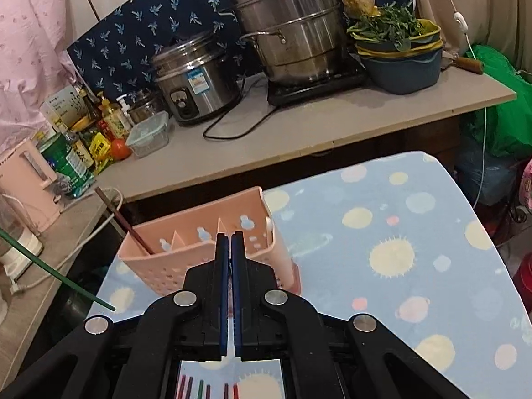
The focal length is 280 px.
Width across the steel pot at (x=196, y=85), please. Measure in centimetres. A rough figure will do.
22 centimetres or so.
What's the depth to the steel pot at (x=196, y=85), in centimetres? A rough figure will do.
That's 82 centimetres.
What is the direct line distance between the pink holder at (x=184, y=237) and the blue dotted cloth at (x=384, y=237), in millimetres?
273 millimetres or so.
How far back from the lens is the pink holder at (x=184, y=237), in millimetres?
It's about 358 millimetres away.
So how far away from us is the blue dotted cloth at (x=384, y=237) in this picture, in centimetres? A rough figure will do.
Roughly 34 centimetres from the viewpoint.
